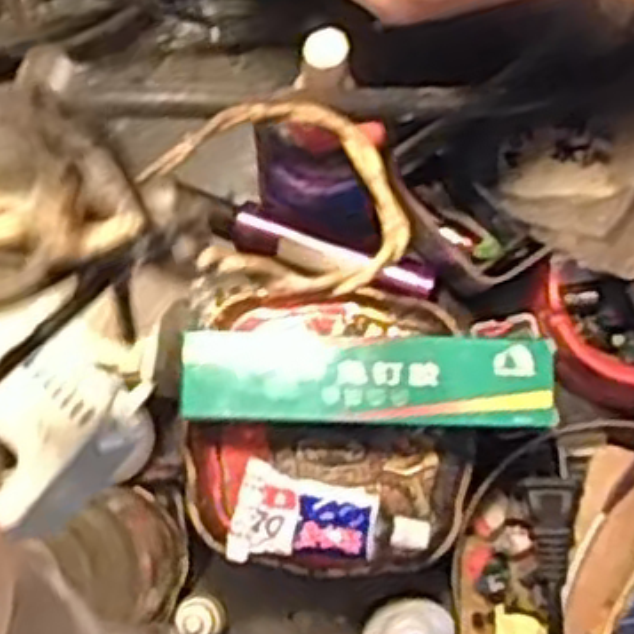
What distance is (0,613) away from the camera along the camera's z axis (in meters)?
0.232

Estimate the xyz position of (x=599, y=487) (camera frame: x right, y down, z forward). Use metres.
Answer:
(0.116, 0.070, 0.489)

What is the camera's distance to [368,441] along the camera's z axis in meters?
0.464

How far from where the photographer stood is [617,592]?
0.480 meters

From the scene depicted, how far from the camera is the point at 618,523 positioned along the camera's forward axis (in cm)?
49.3

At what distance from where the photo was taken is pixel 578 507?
492 mm

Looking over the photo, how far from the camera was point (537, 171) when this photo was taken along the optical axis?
49.8 cm

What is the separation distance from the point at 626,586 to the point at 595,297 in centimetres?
11.9

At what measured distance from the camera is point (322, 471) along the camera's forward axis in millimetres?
467

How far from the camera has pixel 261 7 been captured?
1.814 feet

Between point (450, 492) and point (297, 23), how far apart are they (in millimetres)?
233

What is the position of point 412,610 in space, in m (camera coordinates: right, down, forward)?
(0.036, 0.111, 0.446)

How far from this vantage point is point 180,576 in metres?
0.483

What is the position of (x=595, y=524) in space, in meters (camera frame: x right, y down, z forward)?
(0.116, 0.086, 0.491)
